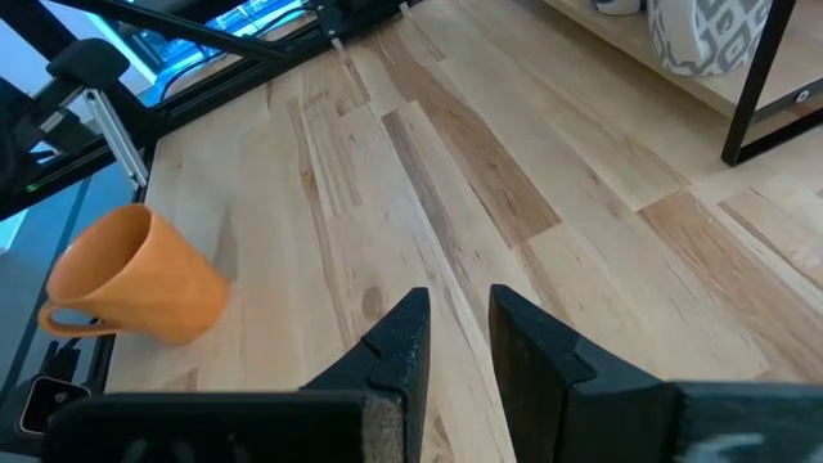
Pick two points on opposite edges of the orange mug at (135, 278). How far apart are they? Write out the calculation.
Actual size ≈ 9.9 cm
Opposite edges: (132, 331), (141, 204)
Apparent size = √((141 - 132)² + (331 - 204)²) = 127 px
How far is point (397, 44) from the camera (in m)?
0.547
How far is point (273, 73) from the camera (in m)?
0.610
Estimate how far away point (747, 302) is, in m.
0.232
